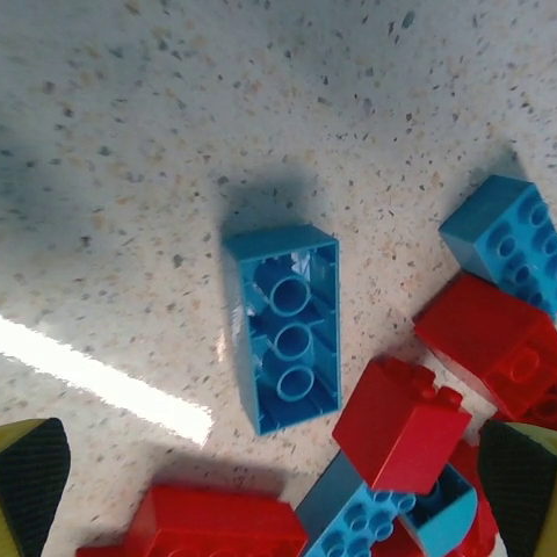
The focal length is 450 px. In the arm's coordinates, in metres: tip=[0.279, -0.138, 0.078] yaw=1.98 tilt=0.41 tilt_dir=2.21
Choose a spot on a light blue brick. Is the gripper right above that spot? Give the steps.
Light blue brick: at (500, 234)
Going straight down, the gripper lands at: (195, 311)
Offset right in the image ≈ 0.105 m
Offset up in the image ≈ 0.021 m
Image right, in the arm's axes = (cos(yaw), sin(yaw)) = (cos(1.98), sin(1.98)) = (-0.398, 0.917)
Image up, in the arm's axes = (-sin(yaw), cos(yaw)) = (-0.917, -0.398)
Move = offset right × image right + offset up × image up = 0.105 × (-0.398, 0.917) + 0.021 × (-0.917, -0.398) = (-0.061, 0.088) m
Target = tip + move = (0.279, -0.138) + (-0.061, 0.088) = (0.218, -0.050) m
Distance to move = √((-0.061)² + 0.088²) = 0.107 m
Lined up (within 0.02 m)? 0.107 ≥ 0.02, so no
